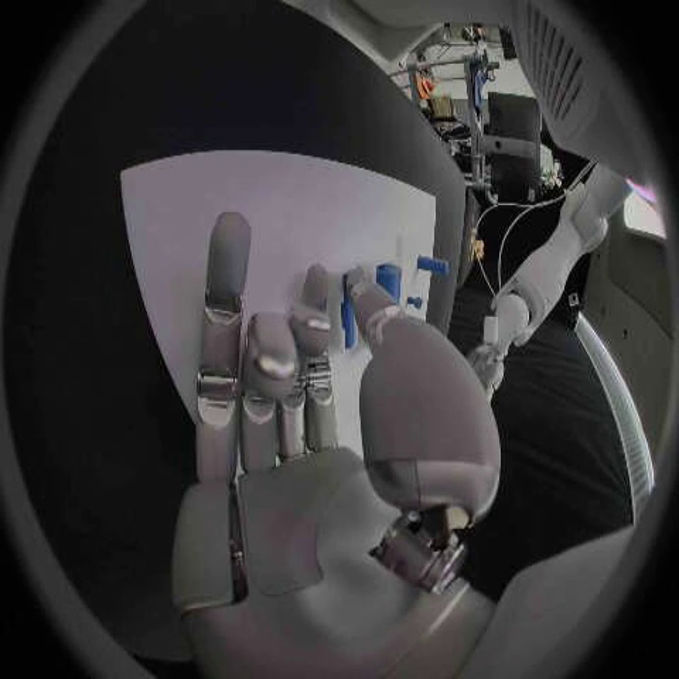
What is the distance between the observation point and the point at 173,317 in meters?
0.072

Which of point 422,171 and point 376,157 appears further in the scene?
point 422,171

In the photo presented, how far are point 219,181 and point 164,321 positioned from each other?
6.0 centimetres

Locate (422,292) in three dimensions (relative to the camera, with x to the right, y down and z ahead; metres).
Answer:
(0.151, -0.063, 0.302)

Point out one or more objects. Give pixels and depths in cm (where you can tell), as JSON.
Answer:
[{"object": "board", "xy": [282, 211], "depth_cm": 10.2}, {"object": "slim bar", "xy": [348, 310]}]

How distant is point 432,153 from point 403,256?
0.191 m

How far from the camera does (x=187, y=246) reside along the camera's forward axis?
6.9cm

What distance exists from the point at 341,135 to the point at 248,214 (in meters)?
0.094

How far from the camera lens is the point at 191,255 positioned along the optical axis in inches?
2.84

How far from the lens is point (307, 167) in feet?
0.344

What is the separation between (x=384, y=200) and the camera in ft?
0.557

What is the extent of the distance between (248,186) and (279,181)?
0.065 feet

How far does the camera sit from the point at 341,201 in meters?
0.132

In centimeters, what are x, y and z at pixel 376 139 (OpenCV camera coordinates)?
(4.2, -15.5, 14.4)

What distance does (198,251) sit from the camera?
7.4 cm

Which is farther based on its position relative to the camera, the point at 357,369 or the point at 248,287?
the point at 357,369

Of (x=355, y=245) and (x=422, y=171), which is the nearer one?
(x=355, y=245)

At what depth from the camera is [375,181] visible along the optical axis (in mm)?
155
